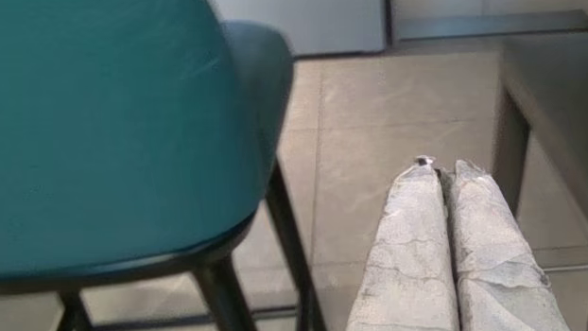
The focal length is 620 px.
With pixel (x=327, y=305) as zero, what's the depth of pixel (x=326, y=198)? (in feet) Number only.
1.1
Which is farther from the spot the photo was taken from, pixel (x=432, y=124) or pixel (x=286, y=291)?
pixel (x=432, y=124)
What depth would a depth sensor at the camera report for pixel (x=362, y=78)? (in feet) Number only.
7.0
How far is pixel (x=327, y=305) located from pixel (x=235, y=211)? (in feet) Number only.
2.4
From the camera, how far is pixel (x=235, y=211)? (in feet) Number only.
1.7
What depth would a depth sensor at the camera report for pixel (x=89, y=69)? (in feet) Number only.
1.3
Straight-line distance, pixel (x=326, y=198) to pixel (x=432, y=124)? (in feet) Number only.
1.5
